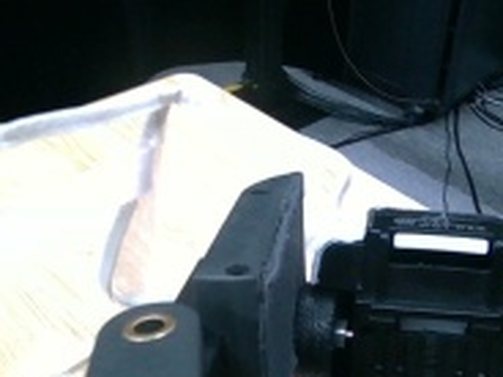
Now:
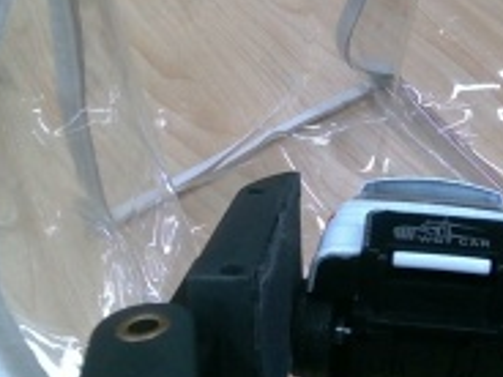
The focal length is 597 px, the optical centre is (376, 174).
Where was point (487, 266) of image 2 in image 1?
moved
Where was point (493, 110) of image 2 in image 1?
hidden
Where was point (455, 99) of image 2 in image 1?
hidden
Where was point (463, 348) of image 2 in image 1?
moved
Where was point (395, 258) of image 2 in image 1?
moved
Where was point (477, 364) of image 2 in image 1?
moved
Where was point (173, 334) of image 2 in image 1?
on the gripper
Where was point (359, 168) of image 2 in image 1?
out of view
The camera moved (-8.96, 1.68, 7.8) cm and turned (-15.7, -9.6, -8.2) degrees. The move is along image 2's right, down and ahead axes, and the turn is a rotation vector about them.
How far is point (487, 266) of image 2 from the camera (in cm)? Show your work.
Same point in image 1: it moved, so can't triangulate
Depth ≈ 8.6 cm
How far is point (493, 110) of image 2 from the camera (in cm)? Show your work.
Same point in image 1: hidden, so can't triangulate
Depth ≈ 37.1 cm
